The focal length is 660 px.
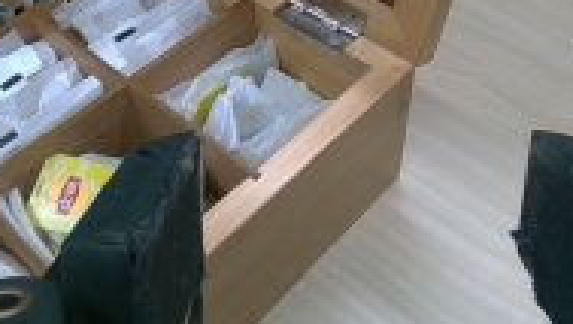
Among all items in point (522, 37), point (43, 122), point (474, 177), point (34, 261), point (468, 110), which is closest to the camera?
point (34, 261)

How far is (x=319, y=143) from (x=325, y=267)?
0.075 metres

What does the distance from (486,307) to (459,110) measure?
4.35 inches

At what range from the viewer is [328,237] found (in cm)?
28.7

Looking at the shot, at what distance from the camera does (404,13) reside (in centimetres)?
25.5

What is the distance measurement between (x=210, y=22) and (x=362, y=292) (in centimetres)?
13.1

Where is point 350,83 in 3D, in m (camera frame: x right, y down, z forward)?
(0.027, -0.033, 0.275)

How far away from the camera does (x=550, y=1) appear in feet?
1.291

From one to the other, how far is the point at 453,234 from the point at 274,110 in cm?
10.2

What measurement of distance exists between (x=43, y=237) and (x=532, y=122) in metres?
0.238

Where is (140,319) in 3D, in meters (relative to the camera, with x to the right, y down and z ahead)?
(-0.015, 0.017, 0.072)

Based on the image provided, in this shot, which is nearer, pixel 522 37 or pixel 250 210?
pixel 250 210

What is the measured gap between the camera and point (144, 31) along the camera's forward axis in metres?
0.291

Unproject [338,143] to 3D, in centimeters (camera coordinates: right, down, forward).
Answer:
(1.9, -0.7, 24.2)

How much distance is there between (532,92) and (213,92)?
17.9cm

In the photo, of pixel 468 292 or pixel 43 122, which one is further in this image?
pixel 468 292

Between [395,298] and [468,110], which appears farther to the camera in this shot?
[468,110]

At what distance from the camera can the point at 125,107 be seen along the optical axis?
26.1 centimetres

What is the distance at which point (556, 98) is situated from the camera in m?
0.345

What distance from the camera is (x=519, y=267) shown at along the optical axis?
285 mm

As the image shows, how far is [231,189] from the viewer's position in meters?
0.243

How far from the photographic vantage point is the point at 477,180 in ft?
1.031

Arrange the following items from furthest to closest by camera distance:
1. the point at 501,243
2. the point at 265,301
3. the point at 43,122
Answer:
the point at 501,243 > the point at 265,301 > the point at 43,122
